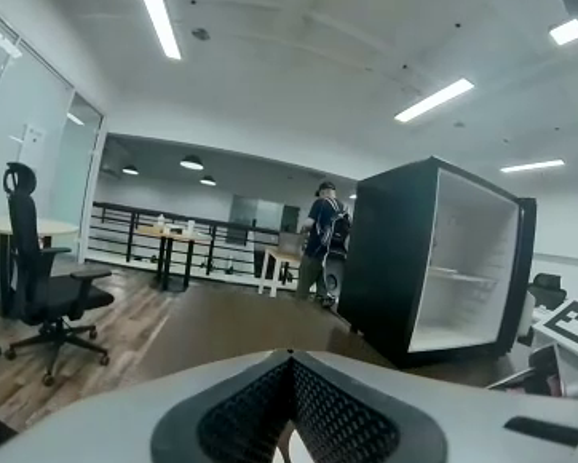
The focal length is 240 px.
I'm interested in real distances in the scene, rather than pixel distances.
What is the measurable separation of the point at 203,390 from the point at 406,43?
3744mm

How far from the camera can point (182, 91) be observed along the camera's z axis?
3.298 meters

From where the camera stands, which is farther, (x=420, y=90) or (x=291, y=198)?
(x=291, y=198)

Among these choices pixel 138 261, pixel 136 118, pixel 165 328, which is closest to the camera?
pixel 165 328

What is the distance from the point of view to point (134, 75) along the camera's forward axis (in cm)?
307.7

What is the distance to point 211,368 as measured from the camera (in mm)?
89

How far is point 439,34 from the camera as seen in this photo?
6.960 ft

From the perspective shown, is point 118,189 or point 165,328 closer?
point 165,328

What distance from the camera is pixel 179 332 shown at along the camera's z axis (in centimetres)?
51.3

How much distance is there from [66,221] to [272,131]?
3368 mm

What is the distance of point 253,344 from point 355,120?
421.4cm

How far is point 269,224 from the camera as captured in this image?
5.149 meters

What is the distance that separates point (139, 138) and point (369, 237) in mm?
3952

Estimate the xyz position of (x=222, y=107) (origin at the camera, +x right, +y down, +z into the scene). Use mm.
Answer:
(-1038, -1948, 3474)

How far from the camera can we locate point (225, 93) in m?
3.438

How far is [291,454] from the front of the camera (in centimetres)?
22.1

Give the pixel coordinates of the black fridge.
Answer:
(438, 262)

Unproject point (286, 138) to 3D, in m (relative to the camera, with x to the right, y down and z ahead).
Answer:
(-0.039, -1.513, 3.749)
